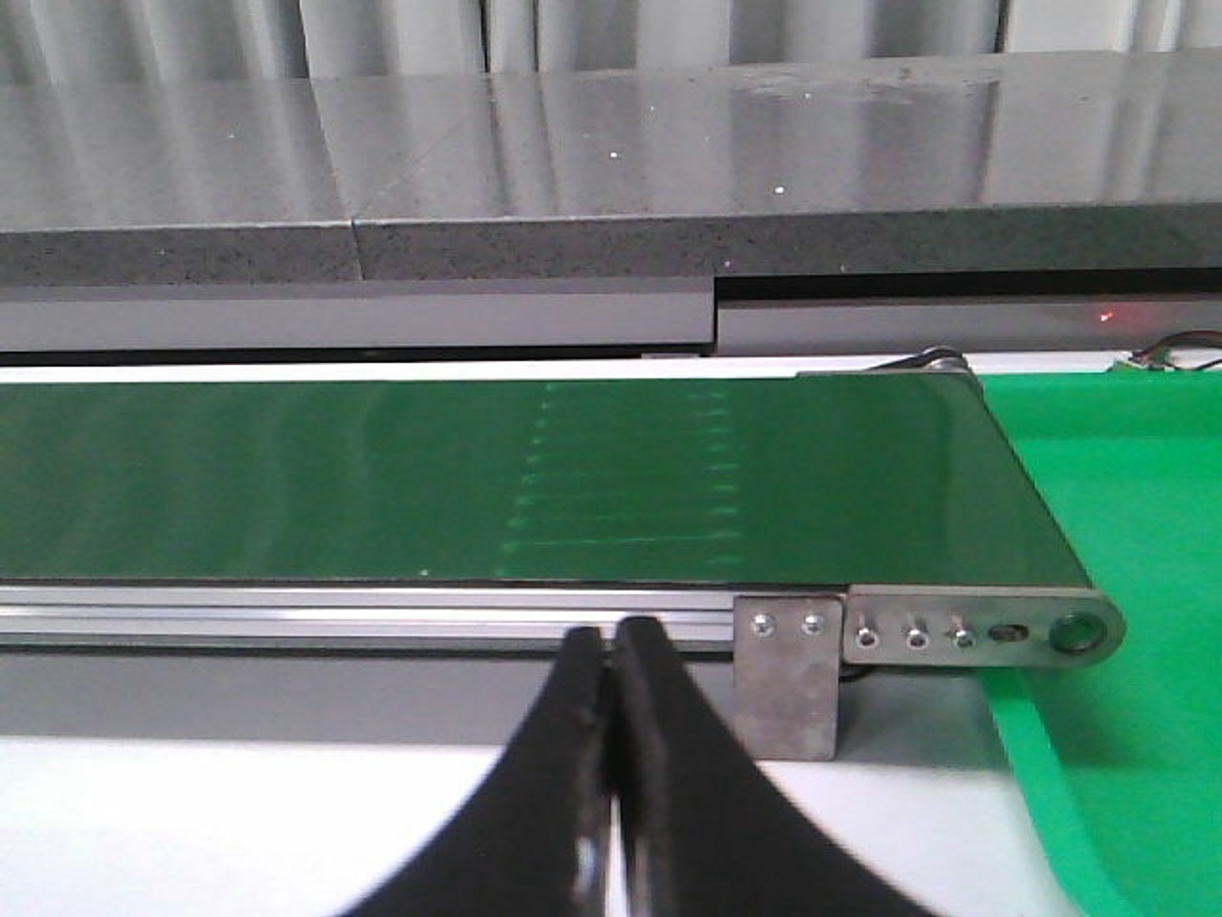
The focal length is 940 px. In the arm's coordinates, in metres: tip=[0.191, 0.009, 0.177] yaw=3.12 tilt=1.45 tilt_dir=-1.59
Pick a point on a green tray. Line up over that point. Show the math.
Green tray: pixel (1114, 744)
Where the gripper would land: below the image
Gap right in the image: about 0.161 m
Gap up in the image: about 0.146 m
Image right, in the arm's axes = (cos(yaw), sin(yaw)) = (cos(3.12), sin(3.12)) = (-1.000, 0.022)
Image up, in the arm's axes = (-sin(yaw), cos(yaw)) = (-0.022, -1.000)
Move = gap right * image right + gap up * image up = 0.161 * (-1.000, 0.022) + 0.146 * (-0.022, -1.000) = (-0.164, -0.142) m
New position = tip + move = (0.191, 0.009) + (-0.164, -0.142) = (0.027, -0.133) m
Distance to move = sqrt((-0.164)^2 + (-0.142)^2) = 0.217 m
Lined up before the move (within 0.02 m)? 0.217 >= 0.02, so no
